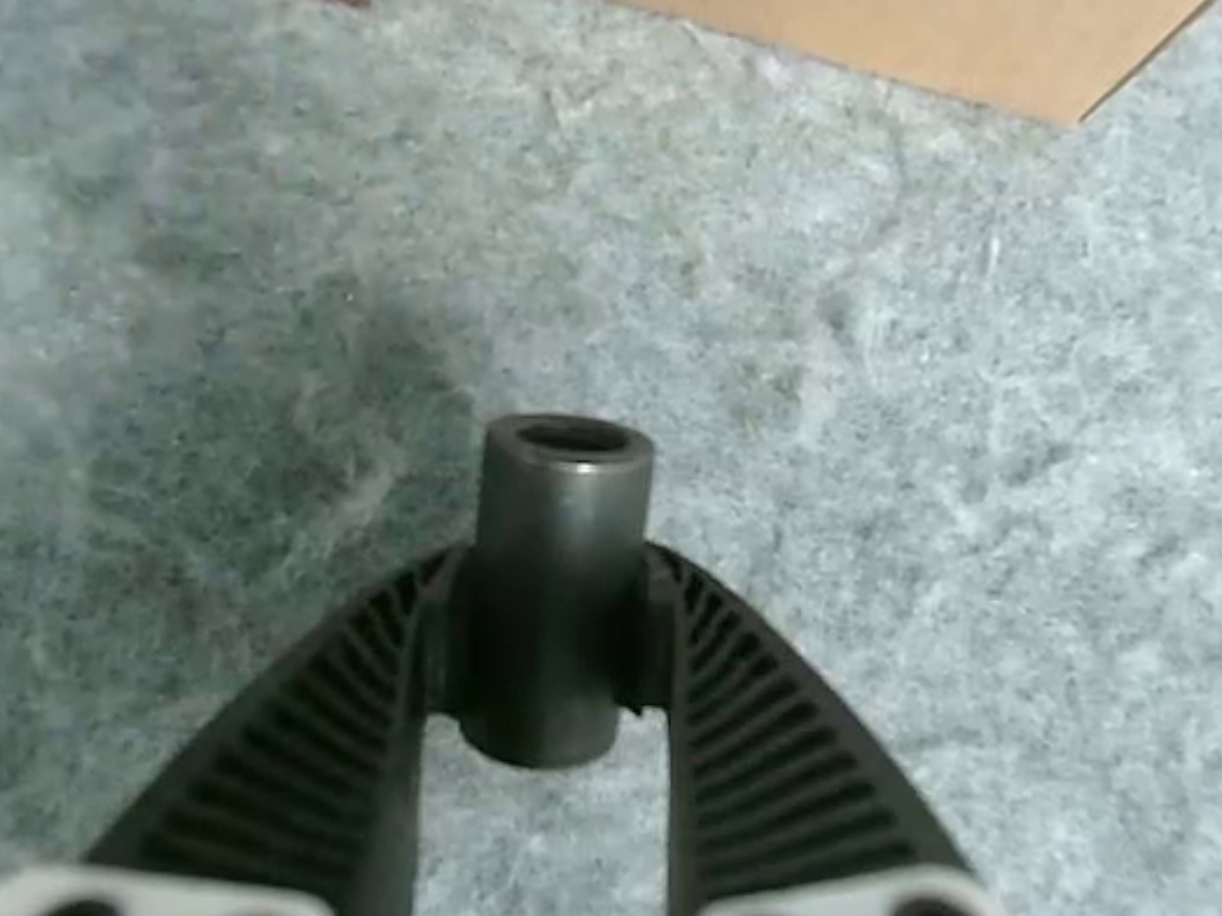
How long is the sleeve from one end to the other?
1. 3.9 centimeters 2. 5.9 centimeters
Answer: 1
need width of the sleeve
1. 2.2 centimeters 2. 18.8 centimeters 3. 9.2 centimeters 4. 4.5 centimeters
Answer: 1
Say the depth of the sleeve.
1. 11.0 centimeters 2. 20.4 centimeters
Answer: 1
